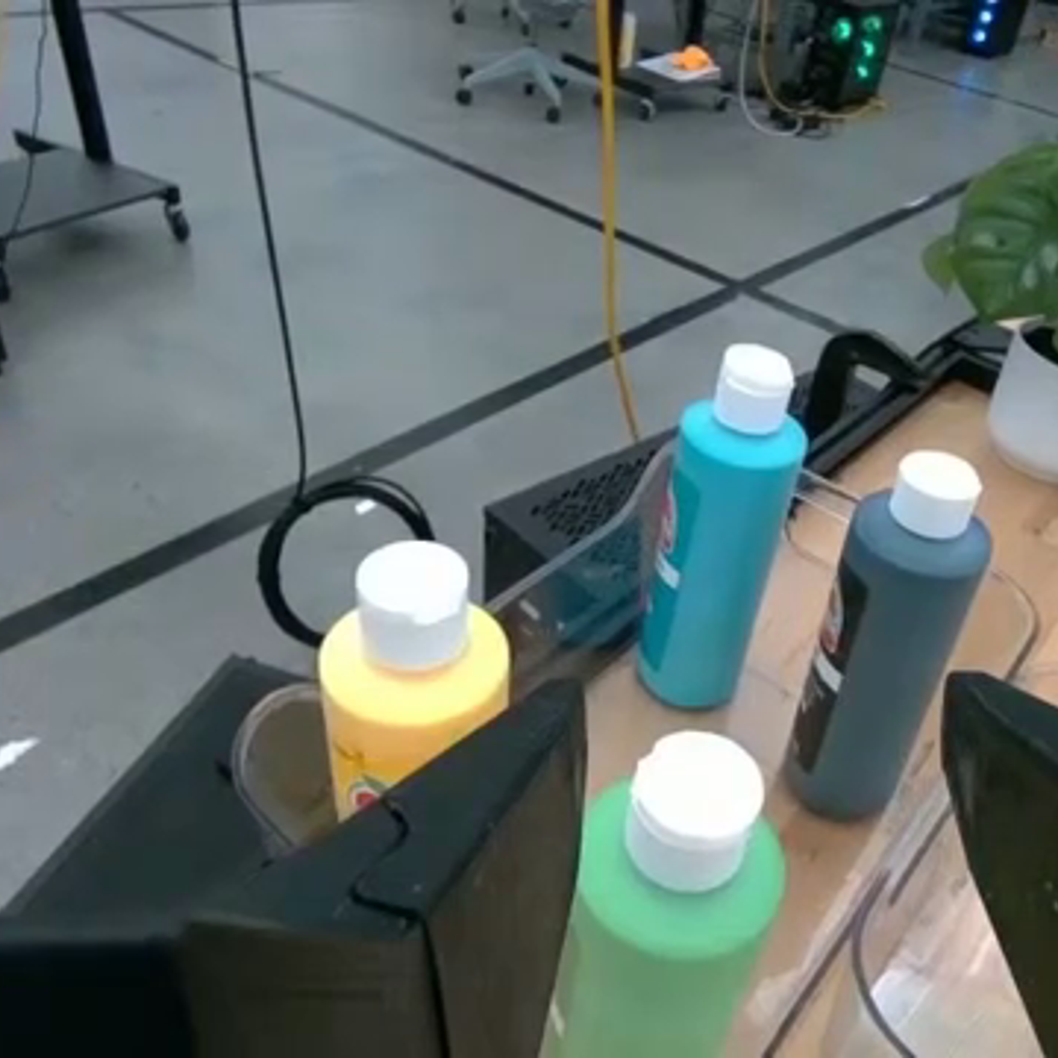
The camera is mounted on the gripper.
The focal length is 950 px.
Query: Compute the depth of the yellow bottle at (x=415, y=650) in camera coordinates. Measure in cm. A rough figure will do. Return JSON.
Result: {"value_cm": 24}
Query: Verify: width of the white cap at (x=697, y=803) > 4 centimetres? Return JSON.
Result: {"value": false}
Query: Find the distance between the white cap at (x=697, y=803) and the camera. Measure in cm. A rough figure will do. Return JSON.
Result: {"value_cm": 20}
